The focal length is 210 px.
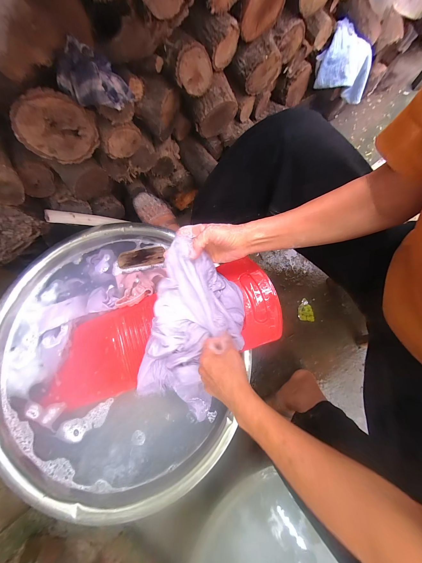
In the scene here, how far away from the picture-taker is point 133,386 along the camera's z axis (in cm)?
50.3

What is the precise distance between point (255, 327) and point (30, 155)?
0.604m

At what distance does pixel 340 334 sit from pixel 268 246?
44.4 cm

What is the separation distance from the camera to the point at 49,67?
0.356 meters

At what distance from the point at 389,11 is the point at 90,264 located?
42.20 inches

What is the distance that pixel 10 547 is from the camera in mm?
502

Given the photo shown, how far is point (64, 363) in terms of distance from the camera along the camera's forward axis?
20.54 inches

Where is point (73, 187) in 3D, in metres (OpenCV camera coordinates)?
(-0.329, -0.225, 0.503)

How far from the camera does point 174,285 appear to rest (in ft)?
1.339

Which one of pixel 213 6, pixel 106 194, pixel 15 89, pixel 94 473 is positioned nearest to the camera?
pixel 15 89

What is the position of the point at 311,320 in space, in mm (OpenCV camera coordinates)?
(309, 120, 645)

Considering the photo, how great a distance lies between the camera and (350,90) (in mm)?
642

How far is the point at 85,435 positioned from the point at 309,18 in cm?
107.0

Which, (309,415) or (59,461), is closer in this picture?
(309,415)

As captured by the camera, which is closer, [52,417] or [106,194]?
[52,417]

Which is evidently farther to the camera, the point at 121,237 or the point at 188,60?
the point at 121,237

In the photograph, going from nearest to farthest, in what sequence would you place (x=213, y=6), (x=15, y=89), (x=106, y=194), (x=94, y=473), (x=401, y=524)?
(x=401, y=524) → (x=15, y=89) → (x=213, y=6) → (x=94, y=473) → (x=106, y=194)

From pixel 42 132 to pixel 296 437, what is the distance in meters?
0.657

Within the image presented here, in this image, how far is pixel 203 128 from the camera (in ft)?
1.840

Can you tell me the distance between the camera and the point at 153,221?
62.9 cm

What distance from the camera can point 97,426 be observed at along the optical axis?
480 millimetres

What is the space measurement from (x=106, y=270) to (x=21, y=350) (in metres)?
0.280

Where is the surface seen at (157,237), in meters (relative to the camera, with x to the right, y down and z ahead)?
(-0.150, -0.123, 0.582)
